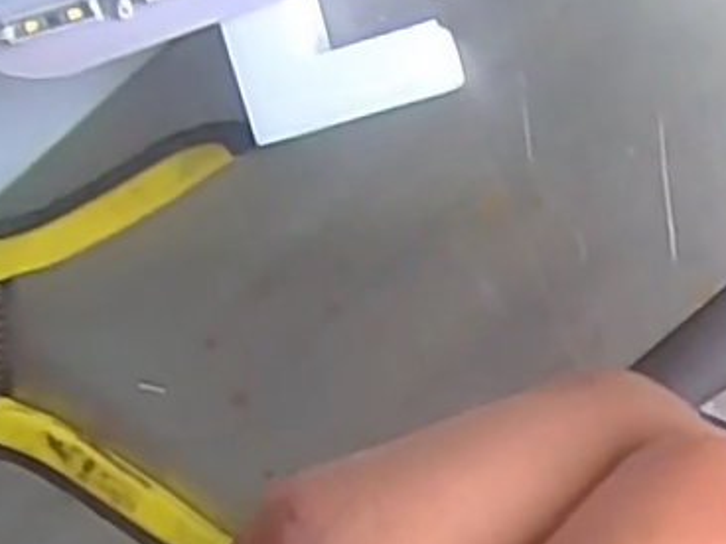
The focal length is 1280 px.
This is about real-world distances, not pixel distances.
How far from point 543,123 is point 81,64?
0.13 metres

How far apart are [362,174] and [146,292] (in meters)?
0.08

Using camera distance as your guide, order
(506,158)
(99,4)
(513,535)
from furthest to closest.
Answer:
(506,158), (99,4), (513,535)

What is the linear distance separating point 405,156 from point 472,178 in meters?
0.02

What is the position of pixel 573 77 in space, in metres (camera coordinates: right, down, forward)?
(0.061, -0.057, 0.369)

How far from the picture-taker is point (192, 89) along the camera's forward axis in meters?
0.38

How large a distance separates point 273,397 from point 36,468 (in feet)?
0.25

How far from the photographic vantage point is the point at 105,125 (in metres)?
0.39

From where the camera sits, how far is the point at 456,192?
37.9cm

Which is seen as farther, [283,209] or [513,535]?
[283,209]

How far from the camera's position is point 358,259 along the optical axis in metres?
0.39

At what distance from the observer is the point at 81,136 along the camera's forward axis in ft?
1.29

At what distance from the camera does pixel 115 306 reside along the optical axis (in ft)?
1.30

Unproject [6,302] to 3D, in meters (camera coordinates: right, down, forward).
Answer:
(-0.110, 0.009, 0.400)

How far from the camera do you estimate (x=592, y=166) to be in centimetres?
37.2

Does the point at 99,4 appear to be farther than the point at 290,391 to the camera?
No

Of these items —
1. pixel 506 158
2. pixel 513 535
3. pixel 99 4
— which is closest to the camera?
pixel 513 535

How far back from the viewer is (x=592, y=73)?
0.37 metres

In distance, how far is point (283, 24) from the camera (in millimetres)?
338

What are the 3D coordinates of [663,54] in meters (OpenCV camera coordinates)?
(0.087, -0.063, 0.365)

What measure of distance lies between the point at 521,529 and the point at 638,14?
0.29 meters

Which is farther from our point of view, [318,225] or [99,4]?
[318,225]

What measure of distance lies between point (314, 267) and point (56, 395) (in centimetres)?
9.3
